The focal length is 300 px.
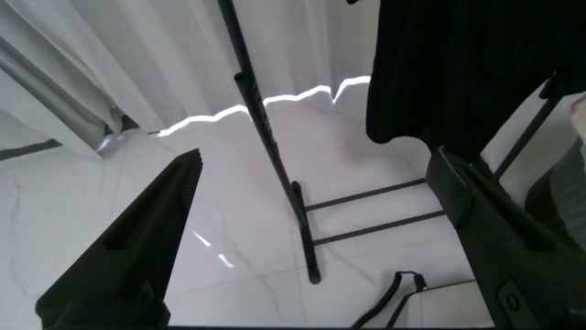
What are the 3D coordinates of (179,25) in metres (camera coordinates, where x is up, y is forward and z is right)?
(0.547, 1.131, -0.436)

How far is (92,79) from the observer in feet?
4.14

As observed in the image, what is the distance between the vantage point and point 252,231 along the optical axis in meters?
1.16

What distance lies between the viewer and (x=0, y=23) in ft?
3.30

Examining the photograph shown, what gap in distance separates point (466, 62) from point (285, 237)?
32.26 inches

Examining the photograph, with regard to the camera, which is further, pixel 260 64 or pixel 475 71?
pixel 260 64

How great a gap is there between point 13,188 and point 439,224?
6.657ft

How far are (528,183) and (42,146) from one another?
2287mm

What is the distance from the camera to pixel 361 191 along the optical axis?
46.43 inches

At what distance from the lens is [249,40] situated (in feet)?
4.11

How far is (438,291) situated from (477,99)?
45.8 cm

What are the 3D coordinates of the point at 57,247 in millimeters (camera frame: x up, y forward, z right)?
(-352, 1273, -1023)

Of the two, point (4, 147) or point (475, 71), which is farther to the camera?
point (4, 147)

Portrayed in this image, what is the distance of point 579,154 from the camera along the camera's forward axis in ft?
2.54

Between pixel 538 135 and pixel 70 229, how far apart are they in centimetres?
202.2

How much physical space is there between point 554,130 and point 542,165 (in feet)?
0.64

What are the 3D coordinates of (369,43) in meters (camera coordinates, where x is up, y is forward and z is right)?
(0.555, 1.325, 0.348)

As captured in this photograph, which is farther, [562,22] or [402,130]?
[402,130]

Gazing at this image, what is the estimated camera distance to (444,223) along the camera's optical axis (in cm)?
104.8

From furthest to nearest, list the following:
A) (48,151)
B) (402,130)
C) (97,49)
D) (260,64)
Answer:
1. (48,151)
2. (260,64)
3. (97,49)
4. (402,130)

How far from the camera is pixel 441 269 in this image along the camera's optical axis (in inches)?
38.24

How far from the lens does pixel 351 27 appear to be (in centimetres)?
124.4

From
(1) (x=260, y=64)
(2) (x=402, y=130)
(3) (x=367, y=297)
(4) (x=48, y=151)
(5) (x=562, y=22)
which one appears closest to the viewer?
(5) (x=562, y=22)
